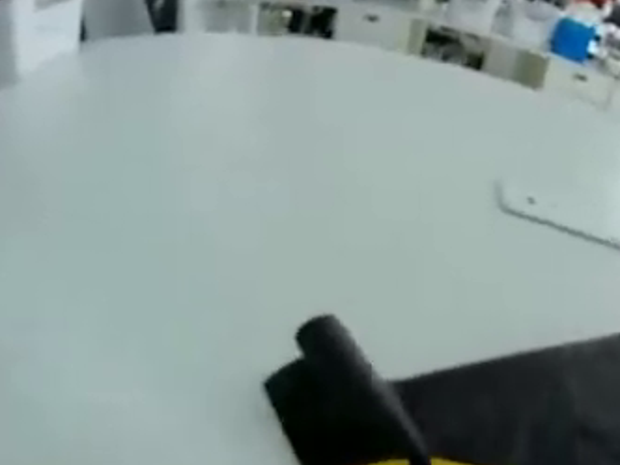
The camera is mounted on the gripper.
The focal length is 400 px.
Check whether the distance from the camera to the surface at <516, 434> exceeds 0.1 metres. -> yes
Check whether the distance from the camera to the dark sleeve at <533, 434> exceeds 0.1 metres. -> yes
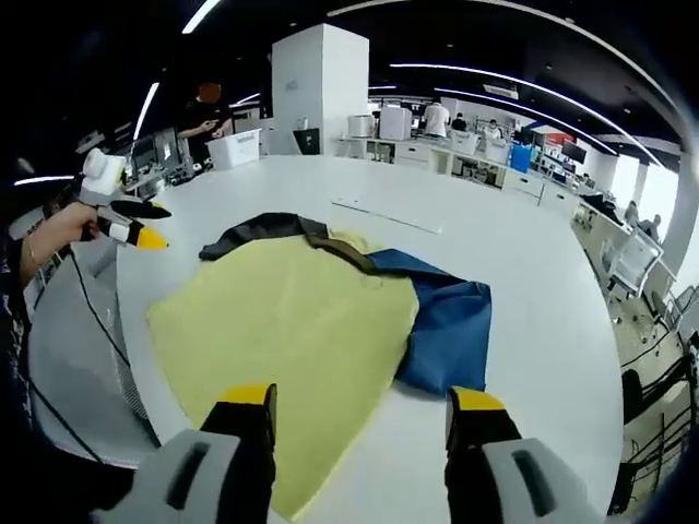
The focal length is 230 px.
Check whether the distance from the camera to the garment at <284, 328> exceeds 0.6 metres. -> no
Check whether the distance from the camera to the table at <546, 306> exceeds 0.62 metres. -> no
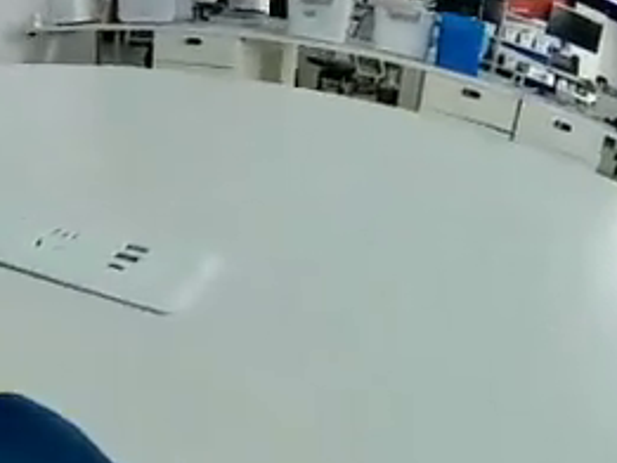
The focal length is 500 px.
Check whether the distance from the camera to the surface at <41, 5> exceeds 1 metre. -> yes
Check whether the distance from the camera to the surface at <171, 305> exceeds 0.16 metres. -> yes
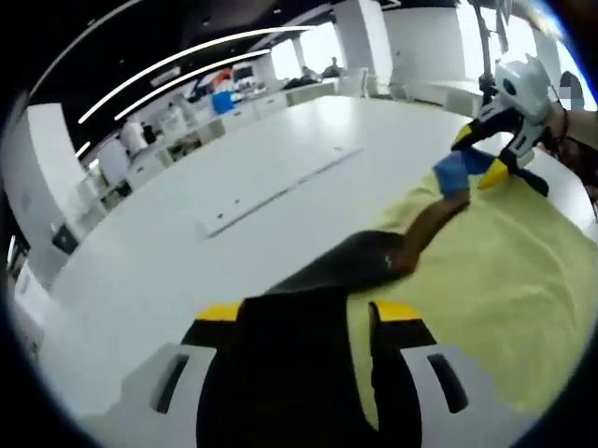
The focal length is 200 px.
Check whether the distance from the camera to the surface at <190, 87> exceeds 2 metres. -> yes
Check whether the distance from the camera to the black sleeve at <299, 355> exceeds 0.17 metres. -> no
